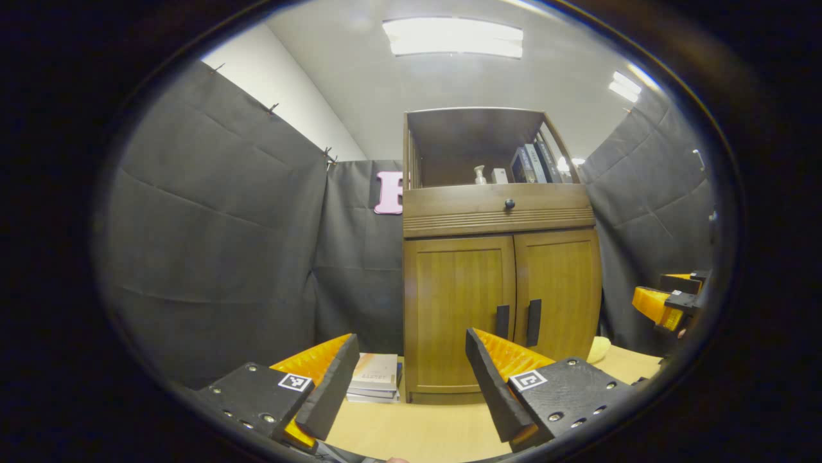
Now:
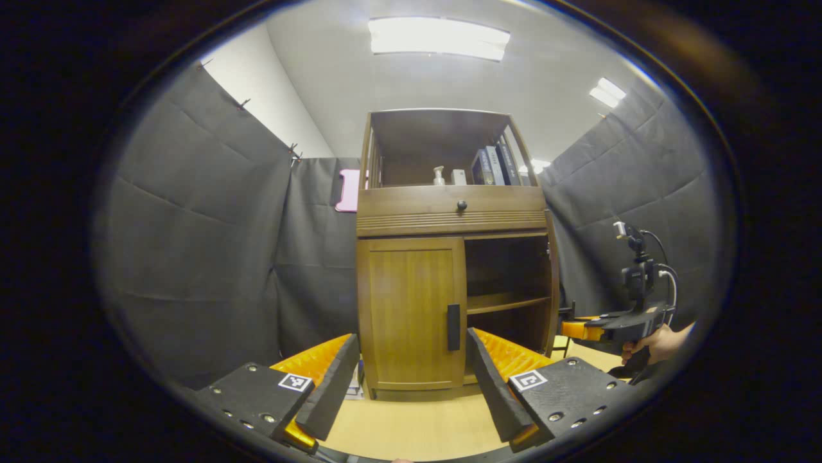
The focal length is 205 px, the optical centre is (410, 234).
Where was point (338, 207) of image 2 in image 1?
[377, 209]
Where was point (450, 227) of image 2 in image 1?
[498, 227]
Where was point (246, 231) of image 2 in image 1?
[284, 234]
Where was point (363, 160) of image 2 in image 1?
[405, 161]
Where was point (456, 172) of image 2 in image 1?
[496, 171]
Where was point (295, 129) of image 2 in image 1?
[326, 133]
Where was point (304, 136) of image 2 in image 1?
[337, 139]
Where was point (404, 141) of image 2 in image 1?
[442, 141]
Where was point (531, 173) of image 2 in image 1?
[572, 170]
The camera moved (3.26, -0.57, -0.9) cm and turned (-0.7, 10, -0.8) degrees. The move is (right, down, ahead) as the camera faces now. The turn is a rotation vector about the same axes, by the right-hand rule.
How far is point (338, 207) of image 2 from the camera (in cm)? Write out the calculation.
In image 1: (377, 209)
Lens distortion: small
Without the rotation = (377, 209) rotated by (0.7, -10, 0.8) degrees = (339, 205)
Parallax in y = 205 - 207 = -2 px, too small to triangulate
Depth ~ 119.9 cm
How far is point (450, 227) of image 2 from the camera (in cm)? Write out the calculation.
In image 1: (498, 227)
Lens distortion: small
Without the rotation = (498, 227) rotated by (0.7, -10, 0.8) degrees = (458, 226)
Parallax in x = 458 - 450 = 8 px, too small to triangulate
Depth ~ 54.0 cm
